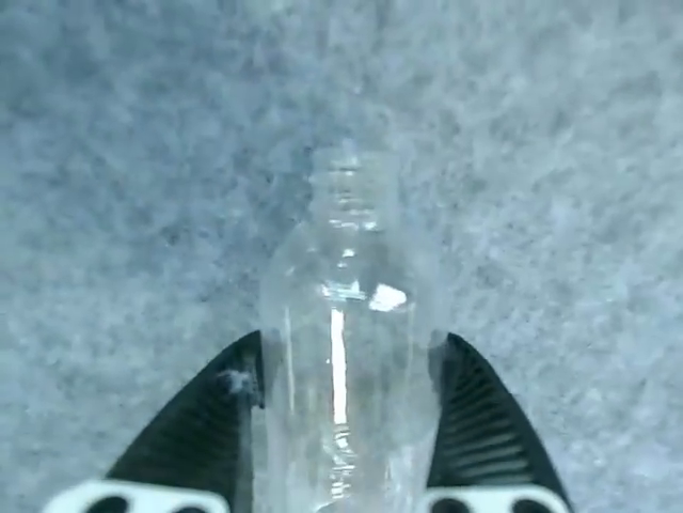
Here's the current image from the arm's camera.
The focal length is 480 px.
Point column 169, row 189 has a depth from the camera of 11.5 centimetres.
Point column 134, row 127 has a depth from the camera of 11.0 centimetres.
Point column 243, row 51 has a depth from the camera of 10.5 centimetres.
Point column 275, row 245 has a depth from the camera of 12.0 centimetres.
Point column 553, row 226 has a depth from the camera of 12.0 centimetres.
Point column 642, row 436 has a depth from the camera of 14.2 centimetres.
